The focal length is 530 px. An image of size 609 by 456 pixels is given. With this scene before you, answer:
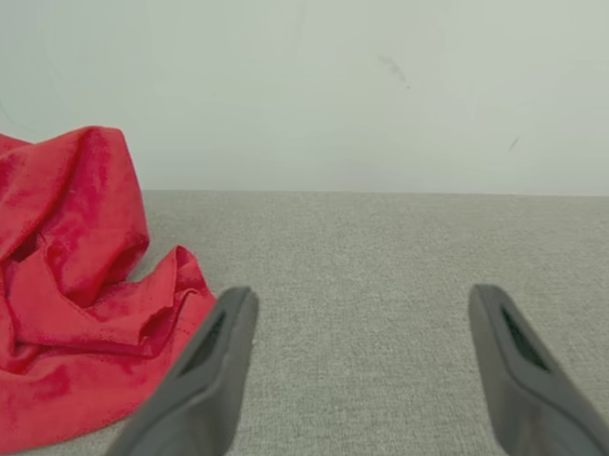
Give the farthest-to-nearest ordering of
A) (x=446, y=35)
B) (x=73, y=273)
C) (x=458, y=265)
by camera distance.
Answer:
1. (x=446, y=35)
2. (x=458, y=265)
3. (x=73, y=273)

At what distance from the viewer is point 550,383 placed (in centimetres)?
7.6

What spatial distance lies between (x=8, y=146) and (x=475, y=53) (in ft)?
1.590

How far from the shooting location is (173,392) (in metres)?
0.079

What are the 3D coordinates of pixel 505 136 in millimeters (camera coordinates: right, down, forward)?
(252, -115, 652)

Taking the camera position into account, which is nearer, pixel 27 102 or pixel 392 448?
pixel 392 448

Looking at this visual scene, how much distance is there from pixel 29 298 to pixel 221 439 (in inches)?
9.07

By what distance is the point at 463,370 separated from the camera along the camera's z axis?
0.262 metres

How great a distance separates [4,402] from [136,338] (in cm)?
5.7

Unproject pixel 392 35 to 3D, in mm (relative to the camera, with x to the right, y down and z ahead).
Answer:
(99, -217, 592)

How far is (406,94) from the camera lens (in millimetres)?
624

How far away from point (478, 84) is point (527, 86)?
0.061 meters

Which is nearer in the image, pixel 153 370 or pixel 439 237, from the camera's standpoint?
pixel 153 370

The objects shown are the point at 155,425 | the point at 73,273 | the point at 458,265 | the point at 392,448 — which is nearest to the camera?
the point at 155,425

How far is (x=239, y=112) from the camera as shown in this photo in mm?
631

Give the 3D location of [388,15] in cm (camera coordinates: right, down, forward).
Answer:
(9.4, -23.5, 58.3)

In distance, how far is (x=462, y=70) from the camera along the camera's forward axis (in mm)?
613

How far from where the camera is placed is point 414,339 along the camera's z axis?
0.283 metres

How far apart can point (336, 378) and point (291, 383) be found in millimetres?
22

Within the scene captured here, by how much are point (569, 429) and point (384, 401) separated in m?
0.186

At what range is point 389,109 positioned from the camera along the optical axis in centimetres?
63.3

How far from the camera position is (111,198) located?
1.009ft

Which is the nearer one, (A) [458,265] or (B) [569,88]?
(A) [458,265]
